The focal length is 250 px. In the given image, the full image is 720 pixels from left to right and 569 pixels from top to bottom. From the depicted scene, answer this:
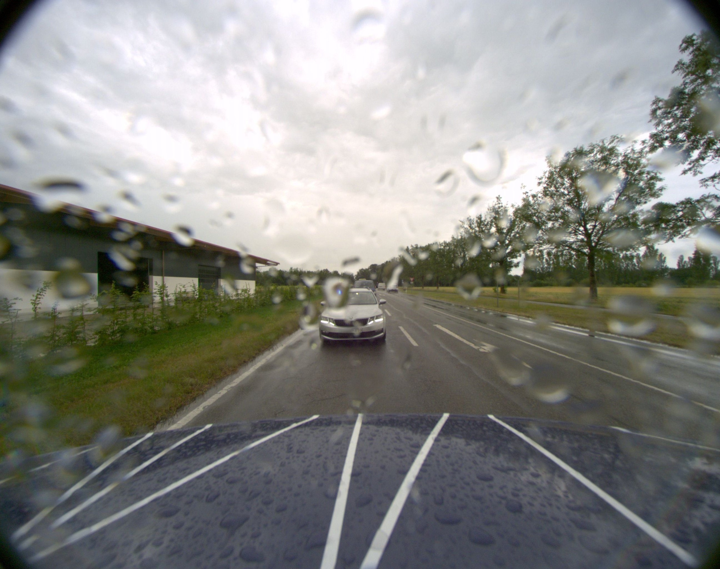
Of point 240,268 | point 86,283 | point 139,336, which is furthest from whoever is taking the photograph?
point 240,268

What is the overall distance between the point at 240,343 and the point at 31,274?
2300 cm

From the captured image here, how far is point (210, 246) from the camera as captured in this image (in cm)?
3152

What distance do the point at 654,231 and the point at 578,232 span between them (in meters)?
7.39

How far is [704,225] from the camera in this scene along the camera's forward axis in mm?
11030

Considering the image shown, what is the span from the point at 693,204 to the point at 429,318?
44.4 ft

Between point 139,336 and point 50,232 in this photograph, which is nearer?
point 139,336

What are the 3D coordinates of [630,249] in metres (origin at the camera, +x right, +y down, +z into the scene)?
(18.98, -2.63, 17.86)

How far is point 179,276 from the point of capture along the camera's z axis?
32.9 metres

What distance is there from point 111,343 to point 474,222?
3424cm

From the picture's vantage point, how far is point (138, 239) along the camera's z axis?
26.8m

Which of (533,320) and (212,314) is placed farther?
(212,314)

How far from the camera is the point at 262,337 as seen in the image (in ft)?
25.4

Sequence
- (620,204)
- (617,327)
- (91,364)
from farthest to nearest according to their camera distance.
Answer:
(620,204) → (617,327) → (91,364)

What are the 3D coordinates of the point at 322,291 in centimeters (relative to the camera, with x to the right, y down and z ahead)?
(-726, 76, 4708)

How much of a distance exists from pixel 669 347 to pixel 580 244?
18127 mm

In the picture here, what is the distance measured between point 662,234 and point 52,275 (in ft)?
127

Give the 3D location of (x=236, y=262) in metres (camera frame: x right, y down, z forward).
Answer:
(-23.61, -4.68, 47.81)

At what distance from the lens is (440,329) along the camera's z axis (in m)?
8.85

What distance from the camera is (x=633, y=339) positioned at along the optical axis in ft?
24.3

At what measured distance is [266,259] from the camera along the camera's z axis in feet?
161

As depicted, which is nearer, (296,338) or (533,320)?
(296,338)

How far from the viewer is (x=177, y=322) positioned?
33.8ft
